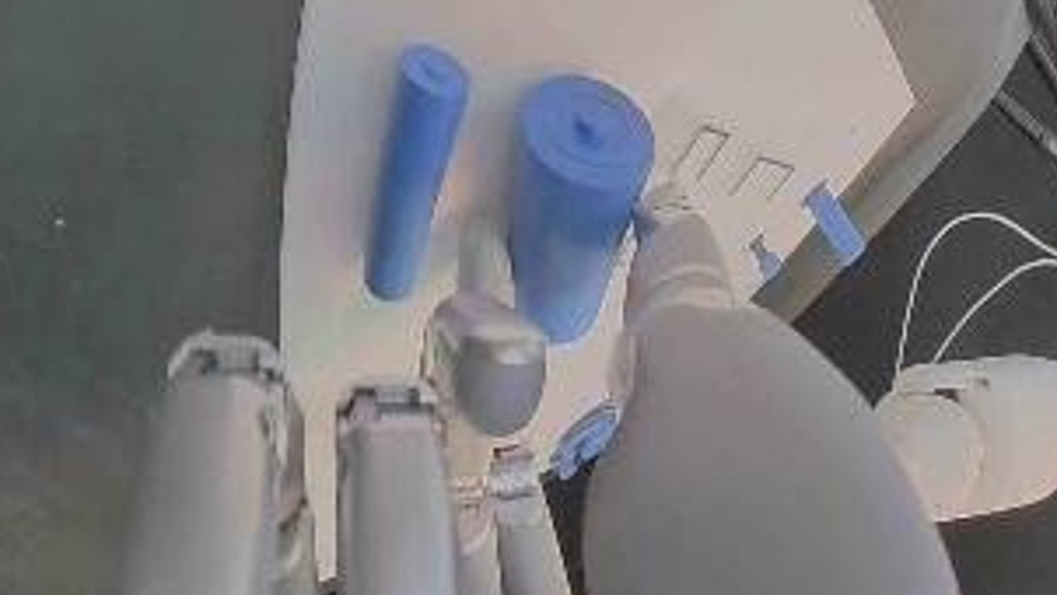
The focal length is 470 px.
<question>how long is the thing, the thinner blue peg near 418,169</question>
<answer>50 mm</answer>
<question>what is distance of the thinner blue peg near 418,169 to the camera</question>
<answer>86 mm</answer>
